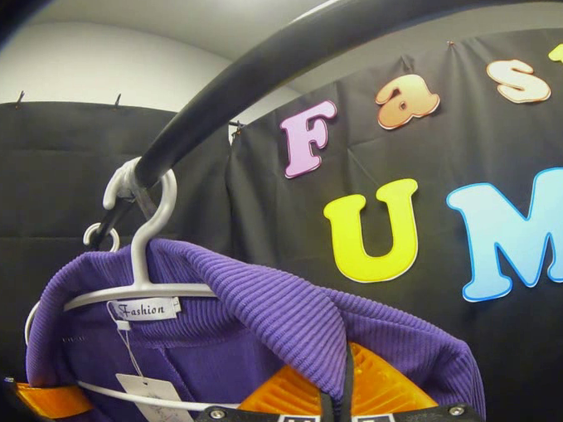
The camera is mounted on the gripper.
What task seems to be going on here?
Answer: It looks like a gripper is being used to handle clothing on a hanging rail.
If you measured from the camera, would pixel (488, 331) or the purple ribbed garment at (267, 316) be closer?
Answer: The purple ribbed garment at (267, 316).
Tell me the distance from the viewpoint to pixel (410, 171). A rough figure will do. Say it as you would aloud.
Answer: Seventy-two centimetres.
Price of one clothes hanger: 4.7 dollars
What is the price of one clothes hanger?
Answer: One clothes hanger costs 4.7 dollars.
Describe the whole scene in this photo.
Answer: A purple ribbed garment with a tag hangs on a white hanger from a black rail. Behind it is a black cloth backdrop decorated with colorful cut-out letters. Orange gripper fingers reach in at the bottom of the view.
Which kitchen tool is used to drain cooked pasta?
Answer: A colander
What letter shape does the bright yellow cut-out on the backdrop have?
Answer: It is shaped like the letter U.
